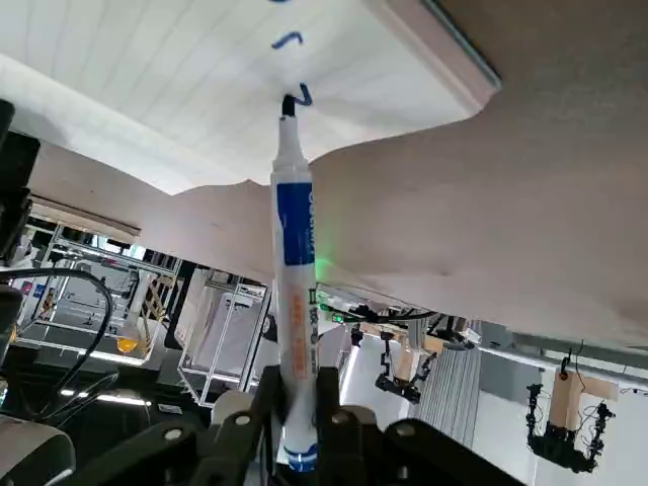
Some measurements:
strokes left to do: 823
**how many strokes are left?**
There are 823 strokes left to do.

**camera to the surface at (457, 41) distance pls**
The depth of the surface at (457, 41) is 96 millimetres.

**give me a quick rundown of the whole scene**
A gripper at the bottom of the frame holds a white and blue marker with its tip against a white page that has blue marks on it. The page rests on a plain brownish surface, and the view looks upside down. Behind it are metal frames, cables and what look like other robot arms.

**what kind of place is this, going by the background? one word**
Lab

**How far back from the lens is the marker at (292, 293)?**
The marker at (292, 293) is at a depth of 129 millimetres.

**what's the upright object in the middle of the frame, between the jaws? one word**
Marker

